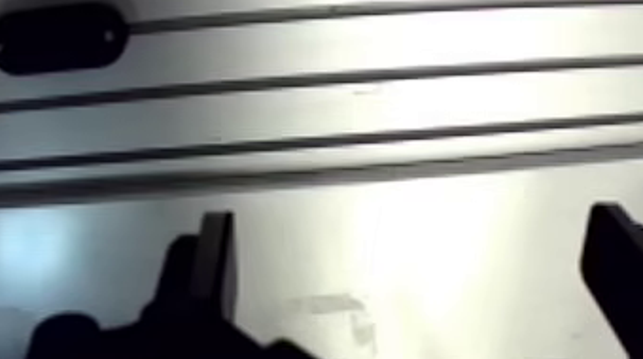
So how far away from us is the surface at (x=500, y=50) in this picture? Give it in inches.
20.0 inches.
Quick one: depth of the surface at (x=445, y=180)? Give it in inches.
21.7 inches.
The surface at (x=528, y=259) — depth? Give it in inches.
23.5 inches.
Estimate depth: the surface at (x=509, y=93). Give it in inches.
20.8 inches.
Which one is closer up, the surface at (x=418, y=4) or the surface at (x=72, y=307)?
The surface at (x=418, y=4).
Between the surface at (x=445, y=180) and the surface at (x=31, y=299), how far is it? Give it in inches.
14.1 inches.
